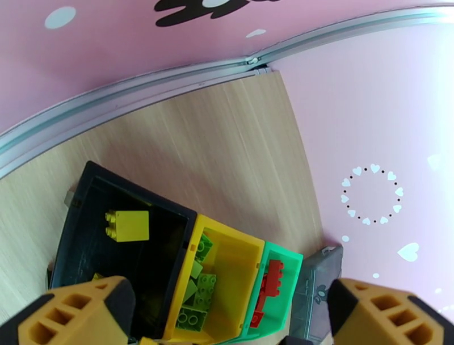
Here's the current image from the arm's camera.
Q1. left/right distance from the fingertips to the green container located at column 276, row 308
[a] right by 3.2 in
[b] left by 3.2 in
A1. a

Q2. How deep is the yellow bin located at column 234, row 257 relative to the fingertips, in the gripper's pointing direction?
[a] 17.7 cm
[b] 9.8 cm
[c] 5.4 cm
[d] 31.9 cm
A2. a

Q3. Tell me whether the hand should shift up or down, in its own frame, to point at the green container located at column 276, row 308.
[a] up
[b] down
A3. b

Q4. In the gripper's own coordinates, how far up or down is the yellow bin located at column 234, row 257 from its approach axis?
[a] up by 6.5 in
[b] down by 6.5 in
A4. b

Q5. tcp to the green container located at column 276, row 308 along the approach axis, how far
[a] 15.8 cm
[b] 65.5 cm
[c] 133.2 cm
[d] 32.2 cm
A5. a

